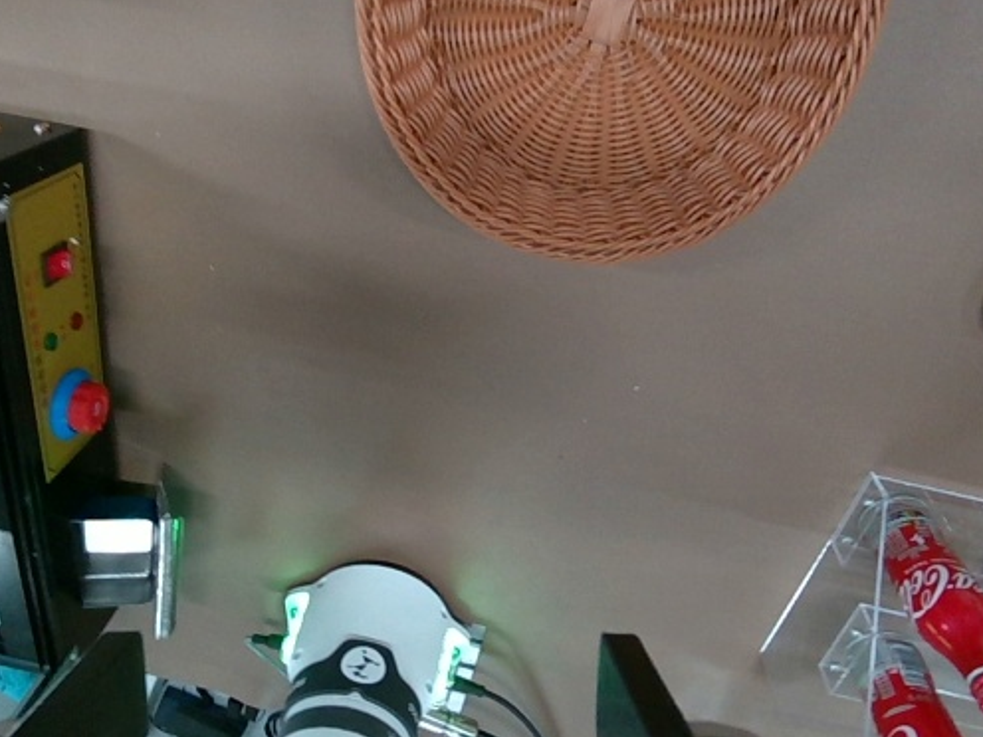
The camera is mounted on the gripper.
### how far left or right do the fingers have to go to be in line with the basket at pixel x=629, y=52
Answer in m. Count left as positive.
-0.137

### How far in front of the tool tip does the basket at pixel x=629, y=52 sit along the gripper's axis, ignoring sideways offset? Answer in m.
0.360

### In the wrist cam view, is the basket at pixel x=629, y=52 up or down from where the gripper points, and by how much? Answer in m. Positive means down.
-0.215

